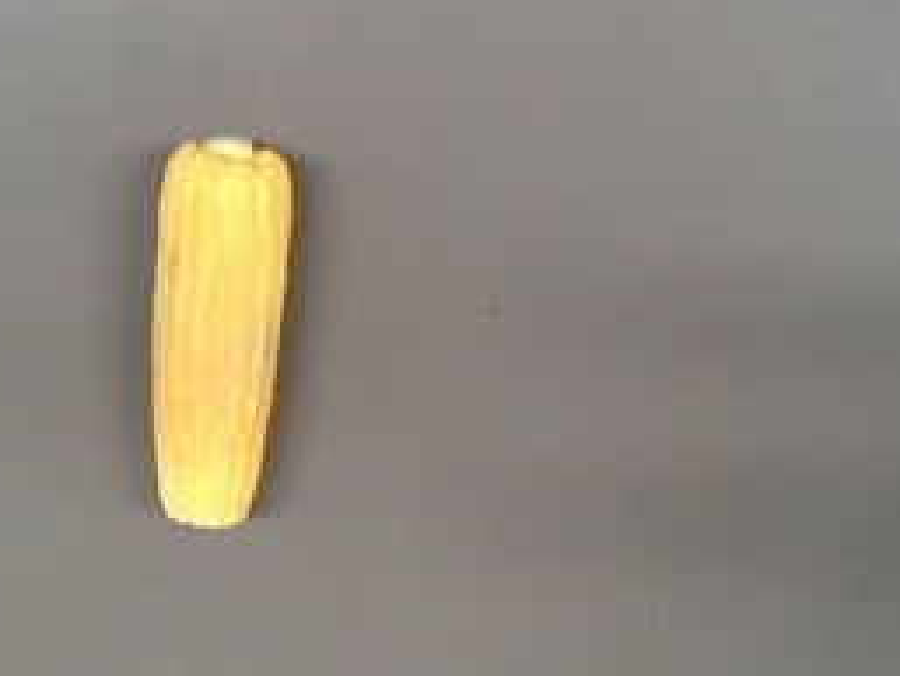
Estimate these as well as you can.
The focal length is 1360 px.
<question>From this photo, how wide is the yellow ribbed corn cob? Reply in plain English.</question>
<answer>I'd put it at 0.05 m.</answer>
<question>Could you estimate how far the yellow ribbed corn cob is from the camera? Reply in plain English.</question>
<answer>Maybe 0.51 m.</answer>
<question>longest dimension the yellow ribbed corn cob
Reply in plain English.</question>
<answer>It comes to about 0.15 m.</answer>
